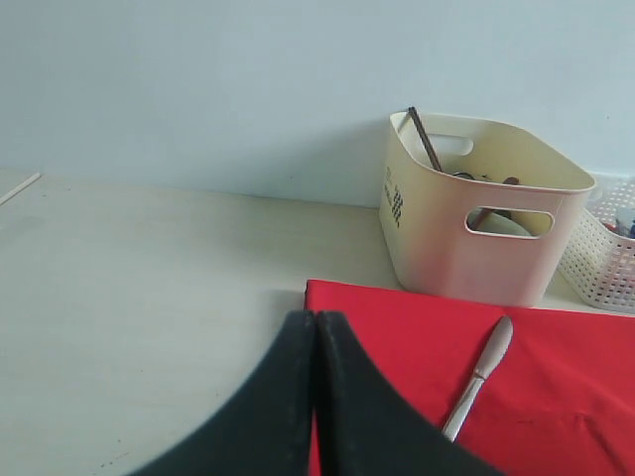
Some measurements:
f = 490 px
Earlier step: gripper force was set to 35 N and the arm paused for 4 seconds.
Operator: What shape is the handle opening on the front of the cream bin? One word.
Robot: Oval
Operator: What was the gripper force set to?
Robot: The gripper force was set to 35 N.
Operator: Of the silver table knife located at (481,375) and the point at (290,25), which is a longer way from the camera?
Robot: The point at (290,25) is further away.
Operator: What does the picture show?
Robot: It shows a robot gripper's view of a table with a silver utensil on a red cloth, near a cream container and a white perforated basket.
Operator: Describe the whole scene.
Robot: A pale tabletop stands against a plain light wall, with a red cloth spread at the right and a silver knife lying on it. Behind the cloth is a cream bin holding several items, with a white perforated basket beside it at the right edge. A dark, blurry gripper part reaches up from the bottom of the view.
